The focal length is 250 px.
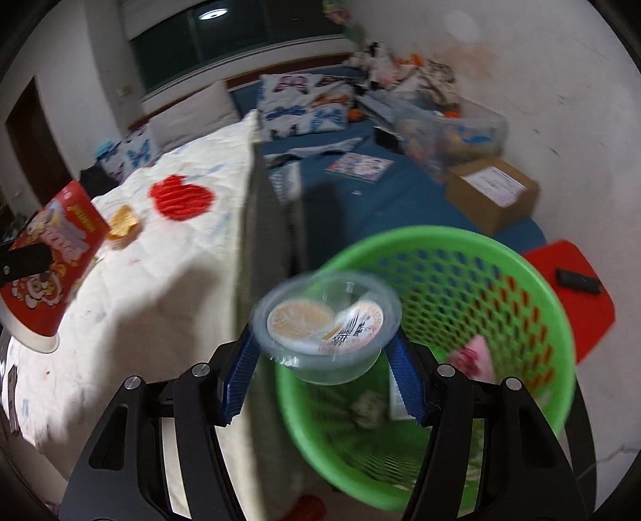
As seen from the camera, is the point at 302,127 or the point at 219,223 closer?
the point at 219,223

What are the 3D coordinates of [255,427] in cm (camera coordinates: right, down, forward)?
(-4.2, 10.7, 12.5)

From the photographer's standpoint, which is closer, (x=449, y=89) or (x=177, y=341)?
(x=177, y=341)

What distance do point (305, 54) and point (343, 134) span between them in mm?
1254

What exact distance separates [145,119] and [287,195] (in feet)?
5.856

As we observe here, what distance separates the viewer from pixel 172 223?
0.932ft

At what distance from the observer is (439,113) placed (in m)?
0.800

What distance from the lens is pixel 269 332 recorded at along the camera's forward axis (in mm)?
103

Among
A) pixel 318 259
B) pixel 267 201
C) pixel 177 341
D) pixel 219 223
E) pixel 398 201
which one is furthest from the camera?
pixel 398 201

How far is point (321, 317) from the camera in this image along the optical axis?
0.358ft

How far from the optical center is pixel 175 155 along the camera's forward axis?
0.480 meters

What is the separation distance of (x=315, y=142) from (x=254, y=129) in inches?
31.92

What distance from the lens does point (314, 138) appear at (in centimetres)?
118.9

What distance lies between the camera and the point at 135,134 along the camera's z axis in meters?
1.184

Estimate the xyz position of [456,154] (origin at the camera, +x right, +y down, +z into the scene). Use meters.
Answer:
(0.419, -0.325, 0.642)

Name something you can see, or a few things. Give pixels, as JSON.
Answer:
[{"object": "clear lidded cup", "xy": [327, 330]}]

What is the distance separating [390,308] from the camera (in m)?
0.105

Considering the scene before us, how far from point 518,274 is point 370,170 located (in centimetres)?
72.5
